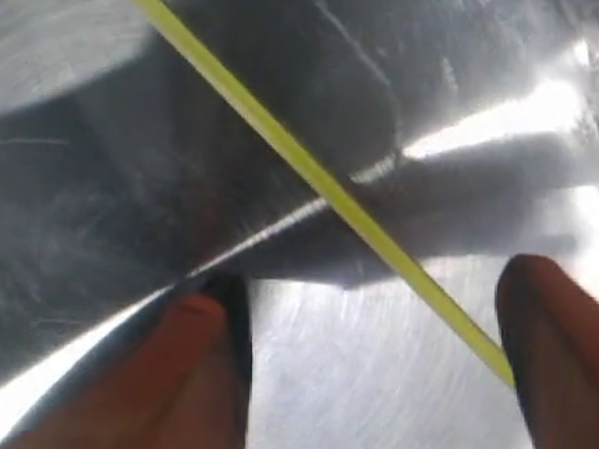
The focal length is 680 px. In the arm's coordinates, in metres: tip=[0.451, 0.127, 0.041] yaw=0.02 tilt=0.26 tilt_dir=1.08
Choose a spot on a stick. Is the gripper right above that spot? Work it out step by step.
Stick: at (280, 144)
Where the gripper would land: (348, 234)
Error right in the picture ≈ -0.018 m
Error up in the picture ≈ 0.023 m
Picture right, in the arm's axes = (cos(yaw), sin(yaw)) = (cos(0.02), sin(0.02)) = (1.000, 0.020)
Picture up, in the arm's axes = (-sin(yaw), cos(yaw)) = (-0.020, 1.000)
Move = error right × picture right + error up × picture up = -0.018 × (1.000, 0.020) + 0.023 × (-0.020, 1.000) = (-0.018, 0.023) m
Goal = tip + move = (0.451, 0.127) + (-0.018, 0.023) = (0.433, 0.150) m
Length of the move = √((-0.018)² + 0.023²) = 0.029 m
Lined up (within 0.02 m)? 0.029 ≥ 0.02, so no
